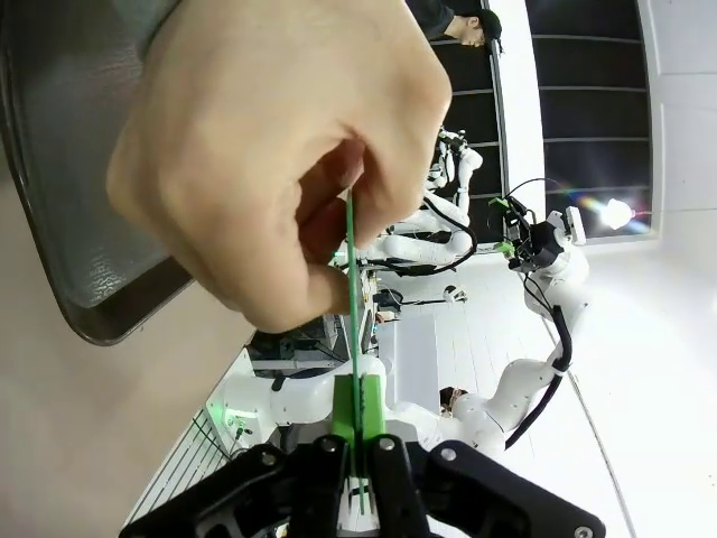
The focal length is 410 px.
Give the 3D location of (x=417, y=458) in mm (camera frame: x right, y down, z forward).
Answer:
(17, 53, 107)

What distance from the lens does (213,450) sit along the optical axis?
87.0 centimetres

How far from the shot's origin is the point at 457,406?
102.1 centimetres

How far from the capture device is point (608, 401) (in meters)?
3.210

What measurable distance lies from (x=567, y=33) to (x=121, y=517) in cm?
685.2

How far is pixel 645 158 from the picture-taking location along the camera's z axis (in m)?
5.223

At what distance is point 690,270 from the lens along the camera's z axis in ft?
14.567

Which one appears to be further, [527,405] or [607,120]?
[607,120]

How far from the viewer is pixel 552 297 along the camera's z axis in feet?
2.548

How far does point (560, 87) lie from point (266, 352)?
18.463ft

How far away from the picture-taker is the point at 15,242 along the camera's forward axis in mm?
307

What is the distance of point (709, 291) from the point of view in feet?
12.943

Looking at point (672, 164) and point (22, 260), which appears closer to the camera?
point (22, 260)

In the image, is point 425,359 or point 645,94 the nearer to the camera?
point 425,359

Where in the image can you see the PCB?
(353, 303)

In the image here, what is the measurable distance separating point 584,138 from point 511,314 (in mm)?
3190

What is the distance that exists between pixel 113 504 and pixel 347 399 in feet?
1.572

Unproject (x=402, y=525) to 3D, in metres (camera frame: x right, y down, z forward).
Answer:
(0.010, 0.056, 0.078)
